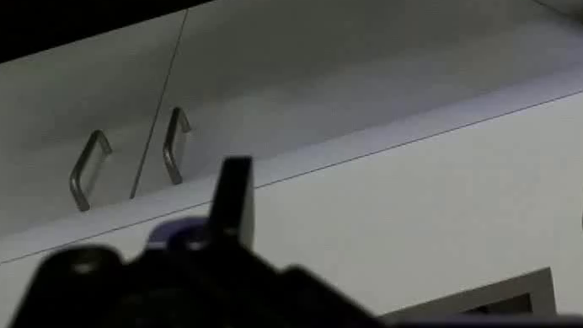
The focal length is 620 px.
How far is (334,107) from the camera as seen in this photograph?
0.56 meters

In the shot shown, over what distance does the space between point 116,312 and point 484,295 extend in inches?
15.88

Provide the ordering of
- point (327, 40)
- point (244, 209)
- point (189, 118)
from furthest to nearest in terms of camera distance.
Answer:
point (327, 40) → point (189, 118) → point (244, 209)

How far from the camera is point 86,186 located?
1.694 ft

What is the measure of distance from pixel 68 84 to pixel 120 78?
0.10 meters

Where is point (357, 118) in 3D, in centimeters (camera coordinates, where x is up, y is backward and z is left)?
(3.9, -52.1, -5.6)

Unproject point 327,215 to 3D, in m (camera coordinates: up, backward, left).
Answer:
(-0.034, -0.420, -0.024)

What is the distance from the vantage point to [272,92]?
62.3 centimetres

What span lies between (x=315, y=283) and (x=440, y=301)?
0.39 metres

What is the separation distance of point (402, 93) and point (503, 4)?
0.22 meters

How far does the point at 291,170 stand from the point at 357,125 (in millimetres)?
119

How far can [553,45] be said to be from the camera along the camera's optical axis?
1.768 ft

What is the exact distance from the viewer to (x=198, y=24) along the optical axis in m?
0.99

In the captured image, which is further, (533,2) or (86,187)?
(533,2)

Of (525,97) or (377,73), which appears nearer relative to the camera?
(525,97)

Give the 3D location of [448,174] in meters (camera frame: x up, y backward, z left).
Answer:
(-0.006, -0.413, -0.105)

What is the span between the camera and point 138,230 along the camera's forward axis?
1.351 ft

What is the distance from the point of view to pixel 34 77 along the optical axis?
951 millimetres

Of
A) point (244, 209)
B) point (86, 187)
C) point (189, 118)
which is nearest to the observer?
point (244, 209)

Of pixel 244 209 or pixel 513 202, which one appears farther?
pixel 513 202

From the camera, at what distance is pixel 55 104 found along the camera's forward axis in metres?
0.79

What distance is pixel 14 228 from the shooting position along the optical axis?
1.631 ft

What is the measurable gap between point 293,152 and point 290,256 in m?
0.07
